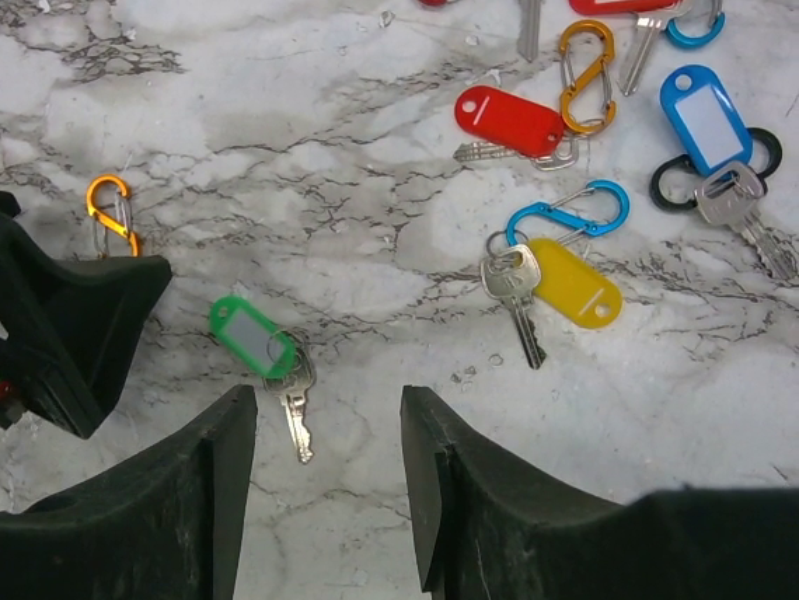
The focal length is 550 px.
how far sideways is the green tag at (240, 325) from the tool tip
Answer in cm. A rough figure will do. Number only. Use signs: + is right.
-4
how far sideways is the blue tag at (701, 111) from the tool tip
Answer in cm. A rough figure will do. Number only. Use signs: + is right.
+15
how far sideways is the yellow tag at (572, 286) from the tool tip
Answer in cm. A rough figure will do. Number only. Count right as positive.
+10
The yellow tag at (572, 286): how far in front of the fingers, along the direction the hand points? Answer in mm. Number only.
76
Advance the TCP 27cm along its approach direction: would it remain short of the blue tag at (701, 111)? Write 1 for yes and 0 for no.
0
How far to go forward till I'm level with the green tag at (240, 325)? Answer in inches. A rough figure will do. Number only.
3
